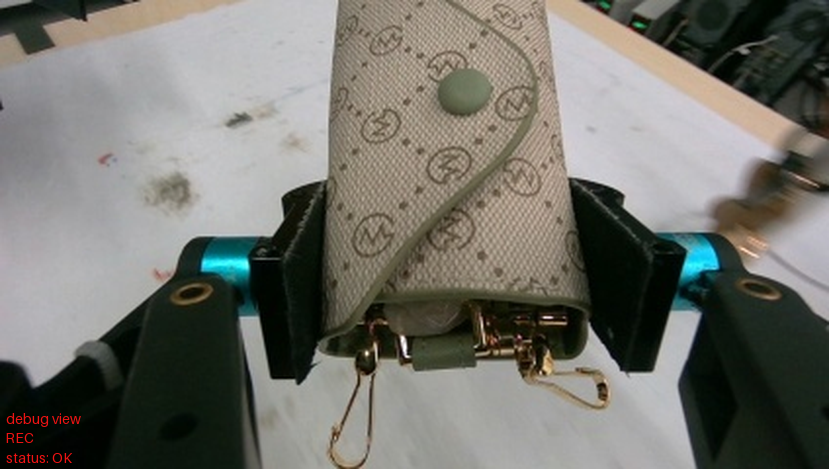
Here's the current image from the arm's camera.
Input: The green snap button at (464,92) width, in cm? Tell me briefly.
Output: My estimate is 1.1 cm.
